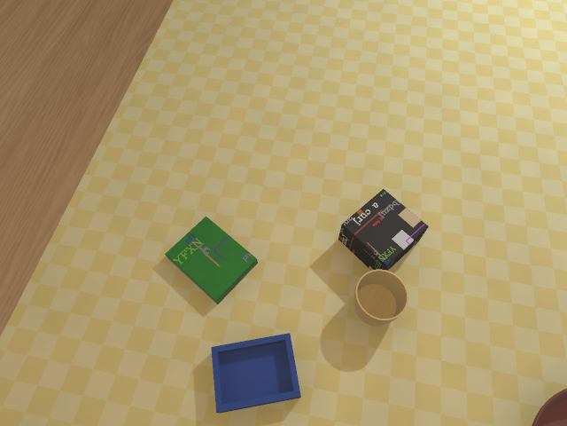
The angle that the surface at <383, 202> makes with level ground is 0 degrees.
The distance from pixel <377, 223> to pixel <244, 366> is 21.1 cm.
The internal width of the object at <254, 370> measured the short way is 4.9 cm.
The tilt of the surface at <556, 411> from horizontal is 0 degrees.
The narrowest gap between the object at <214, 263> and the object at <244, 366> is 4.8 cm.
